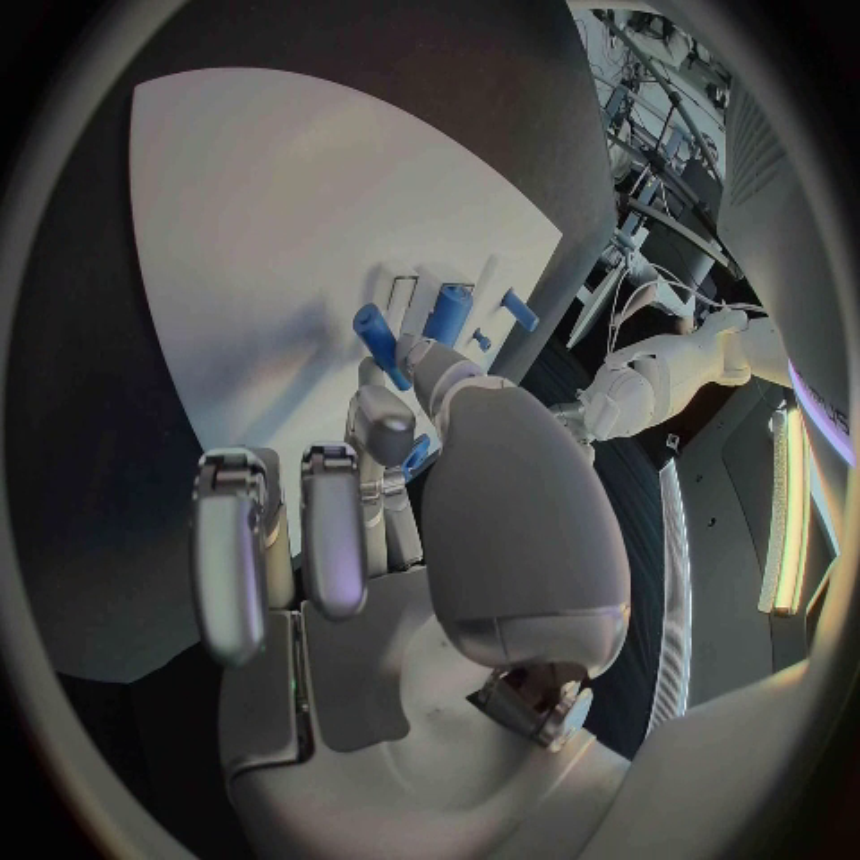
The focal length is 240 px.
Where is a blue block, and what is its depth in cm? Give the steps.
Pixel: (448, 314)
Edges: (433, 305), (466, 320)
Size in pixels = sqrt((466 - 433)^2 + (320 - 305)^2) = 36 px
Actual size: about 2.4 cm
Distance = focal length * actual size / size in pixels = 240 * 2.4 / 36 = 16.0 cm
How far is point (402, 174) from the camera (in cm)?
9.4
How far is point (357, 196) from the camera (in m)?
0.088
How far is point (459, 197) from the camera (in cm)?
12.6
